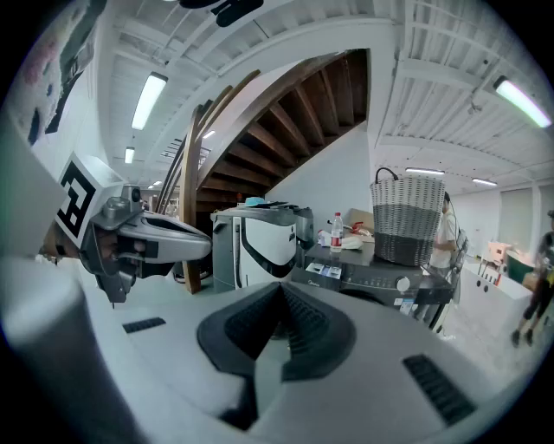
Input: Now determine: the wooden staircase located at (286,131) or the bottle located at (337,233), which is farther from the camera? Return JSON.
Output: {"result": "wooden staircase"}
Input: Could you estimate how far the spot at (286,132) is from the camera (feet)? Return JSON.
Output: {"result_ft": 4.2}
Input: is the spot at (333,228) nearer to camera compared to the spot at (358,130)
Return JSON.
Output: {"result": true}
